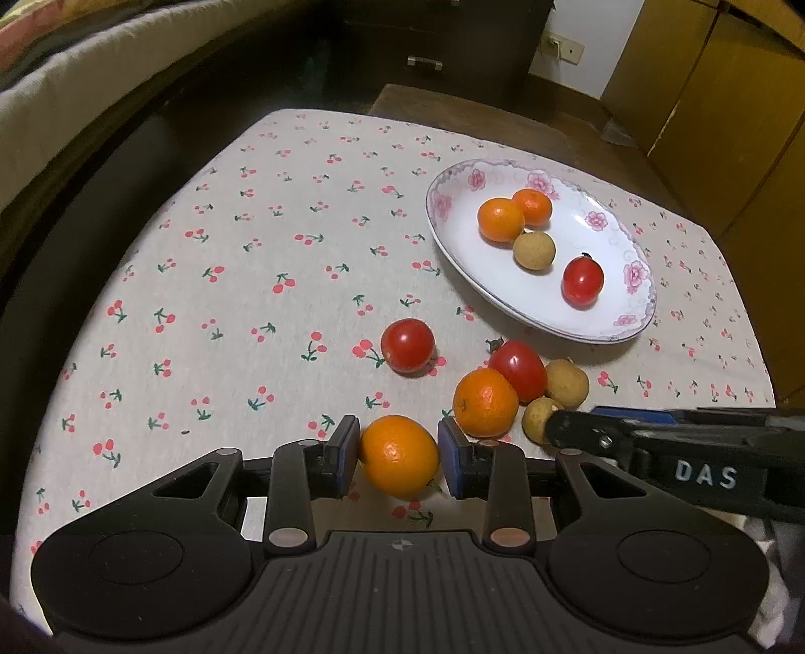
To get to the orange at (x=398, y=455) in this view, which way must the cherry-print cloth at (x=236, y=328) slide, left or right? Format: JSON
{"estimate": "right"}
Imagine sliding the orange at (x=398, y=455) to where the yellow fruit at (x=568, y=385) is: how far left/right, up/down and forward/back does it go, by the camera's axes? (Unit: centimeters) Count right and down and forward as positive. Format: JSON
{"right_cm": 9.6, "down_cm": -1.8, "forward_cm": 6.1}
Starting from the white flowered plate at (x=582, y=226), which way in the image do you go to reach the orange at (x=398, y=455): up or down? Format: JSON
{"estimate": "down"}
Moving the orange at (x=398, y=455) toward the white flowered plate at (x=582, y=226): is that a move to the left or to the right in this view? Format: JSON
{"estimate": "right"}
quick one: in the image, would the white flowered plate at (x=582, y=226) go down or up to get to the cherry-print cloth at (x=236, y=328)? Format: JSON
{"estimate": "down"}
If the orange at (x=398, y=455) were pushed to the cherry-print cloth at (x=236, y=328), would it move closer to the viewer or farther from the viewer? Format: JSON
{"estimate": "farther"}
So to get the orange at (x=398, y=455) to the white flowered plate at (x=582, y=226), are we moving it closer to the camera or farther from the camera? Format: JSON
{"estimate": "farther"}
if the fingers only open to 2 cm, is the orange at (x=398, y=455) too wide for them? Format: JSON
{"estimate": true}
